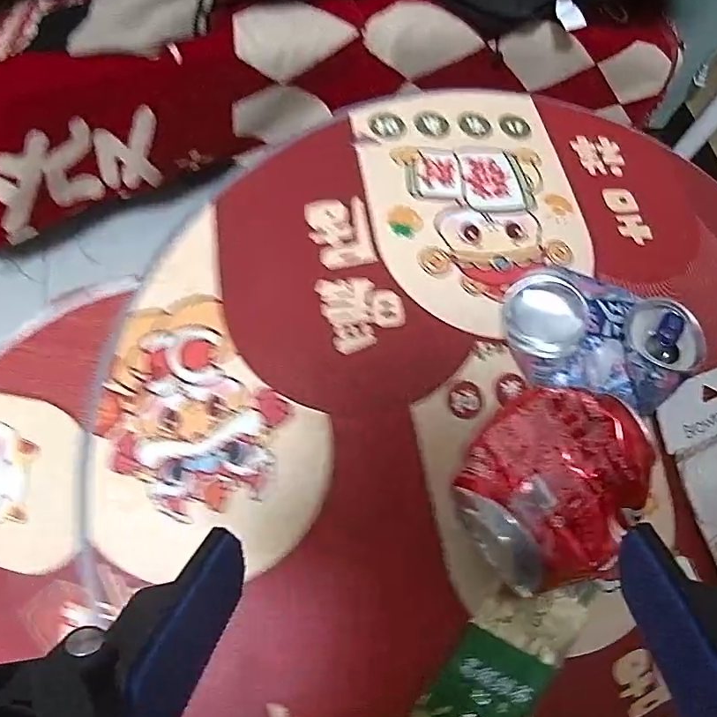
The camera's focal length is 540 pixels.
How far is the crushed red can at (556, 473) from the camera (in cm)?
26.0
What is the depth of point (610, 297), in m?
0.331
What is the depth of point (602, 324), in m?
0.320
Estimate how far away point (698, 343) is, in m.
0.307
